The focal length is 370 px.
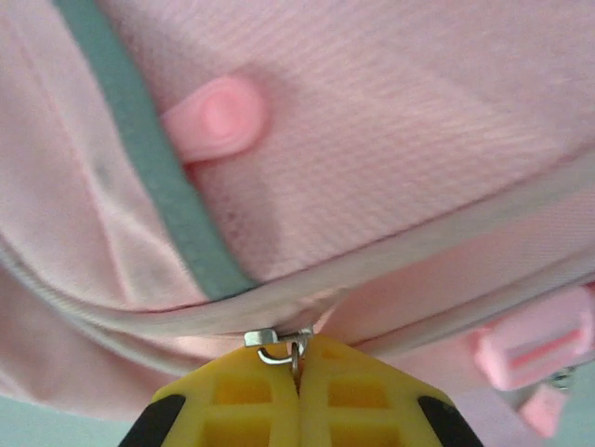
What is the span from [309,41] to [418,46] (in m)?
0.018

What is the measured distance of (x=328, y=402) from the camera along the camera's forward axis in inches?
2.49

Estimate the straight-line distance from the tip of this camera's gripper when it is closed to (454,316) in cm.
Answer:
4.1

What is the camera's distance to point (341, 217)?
6.8 centimetres

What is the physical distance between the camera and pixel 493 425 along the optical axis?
163mm

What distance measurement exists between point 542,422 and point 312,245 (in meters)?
0.167

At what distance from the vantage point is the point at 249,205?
0.071m

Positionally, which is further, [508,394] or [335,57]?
[508,394]

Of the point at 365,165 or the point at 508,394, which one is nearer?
the point at 365,165

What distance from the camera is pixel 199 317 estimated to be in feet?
0.246

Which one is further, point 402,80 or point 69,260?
point 69,260

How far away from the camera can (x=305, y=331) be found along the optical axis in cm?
8.0

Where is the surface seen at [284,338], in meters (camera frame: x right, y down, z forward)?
(-0.002, 0.025, 0.079)

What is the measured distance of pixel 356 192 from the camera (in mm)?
66

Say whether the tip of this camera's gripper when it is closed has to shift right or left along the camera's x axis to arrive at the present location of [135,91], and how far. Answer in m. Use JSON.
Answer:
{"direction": "left", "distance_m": 0.031}

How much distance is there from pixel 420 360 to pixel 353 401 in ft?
0.183

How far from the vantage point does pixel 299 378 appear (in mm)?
71

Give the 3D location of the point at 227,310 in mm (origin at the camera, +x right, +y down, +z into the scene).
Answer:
(-14, 17, 73)

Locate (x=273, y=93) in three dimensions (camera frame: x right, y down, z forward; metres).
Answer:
(-0.004, -0.023, 0.064)

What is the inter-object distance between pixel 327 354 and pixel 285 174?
0.134ft

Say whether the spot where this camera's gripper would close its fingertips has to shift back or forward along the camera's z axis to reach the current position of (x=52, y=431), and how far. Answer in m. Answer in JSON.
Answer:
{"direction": "forward", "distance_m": 0.069}

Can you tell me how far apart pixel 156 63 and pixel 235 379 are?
0.062 m

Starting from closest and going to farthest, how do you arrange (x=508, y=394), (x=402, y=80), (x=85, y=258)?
1. (x=402, y=80)
2. (x=85, y=258)
3. (x=508, y=394)

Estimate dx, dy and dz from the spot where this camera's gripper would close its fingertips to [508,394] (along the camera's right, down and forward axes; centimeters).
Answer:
(9.4, 4.3, 6.8)

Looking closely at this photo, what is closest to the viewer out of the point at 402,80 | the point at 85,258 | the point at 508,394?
the point at 402,80

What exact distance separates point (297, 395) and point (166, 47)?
6.7cm

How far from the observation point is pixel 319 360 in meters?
0.077
